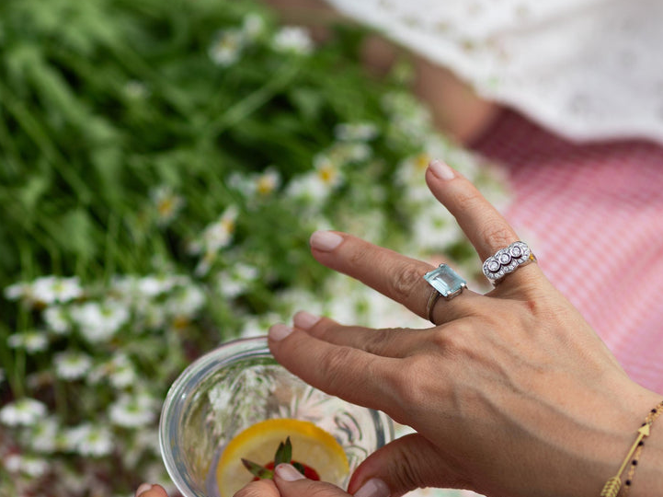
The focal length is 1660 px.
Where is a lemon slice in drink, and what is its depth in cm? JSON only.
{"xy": [266, 450], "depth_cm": 69.4}
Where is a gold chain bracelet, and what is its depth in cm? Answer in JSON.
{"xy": [629, 470], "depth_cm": 61.0}
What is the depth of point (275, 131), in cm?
93.7
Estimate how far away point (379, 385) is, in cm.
62.7
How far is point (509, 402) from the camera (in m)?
0.611
